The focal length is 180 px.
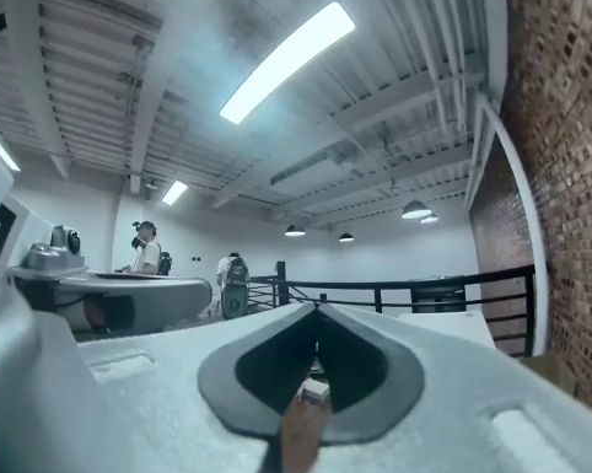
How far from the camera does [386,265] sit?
21.024 ft

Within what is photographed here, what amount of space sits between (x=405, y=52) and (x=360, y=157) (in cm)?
155.0

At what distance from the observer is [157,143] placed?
237.2cm

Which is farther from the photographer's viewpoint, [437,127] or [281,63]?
[437,127]

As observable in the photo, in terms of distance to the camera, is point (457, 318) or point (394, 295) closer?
point (457, 318)

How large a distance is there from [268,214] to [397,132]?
176.98 inches

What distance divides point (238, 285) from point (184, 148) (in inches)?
90.34

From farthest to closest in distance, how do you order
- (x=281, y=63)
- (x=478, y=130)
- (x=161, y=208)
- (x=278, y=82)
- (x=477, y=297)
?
(x=477, y=297) > (x=161, y=208) > (x=478, y=130) > (x=278, y=82) > (x=281, y=63)

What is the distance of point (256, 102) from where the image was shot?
116.5cm

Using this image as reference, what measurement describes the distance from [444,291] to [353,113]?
673.6cm

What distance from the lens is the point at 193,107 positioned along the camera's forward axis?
179.1 centimetres

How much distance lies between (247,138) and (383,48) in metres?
2.077

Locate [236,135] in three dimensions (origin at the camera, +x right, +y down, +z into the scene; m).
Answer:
(-0.892, -1.419, 2.402)

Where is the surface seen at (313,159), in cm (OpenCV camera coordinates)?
(26.3, -120.7, 272.3)

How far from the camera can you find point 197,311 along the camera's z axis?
0.135m

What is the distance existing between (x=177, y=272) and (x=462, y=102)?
5725mm

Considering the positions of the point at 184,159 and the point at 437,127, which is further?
the point at 184,159

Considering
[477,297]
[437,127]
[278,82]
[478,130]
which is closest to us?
[278,82]

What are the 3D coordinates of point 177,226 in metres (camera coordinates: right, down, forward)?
(-2.846, -0.177, 4.146)

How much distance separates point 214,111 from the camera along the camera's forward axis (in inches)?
74.06

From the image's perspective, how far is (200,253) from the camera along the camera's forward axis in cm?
448.7

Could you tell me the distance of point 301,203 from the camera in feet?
16.144

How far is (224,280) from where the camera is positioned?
2491 millimetres
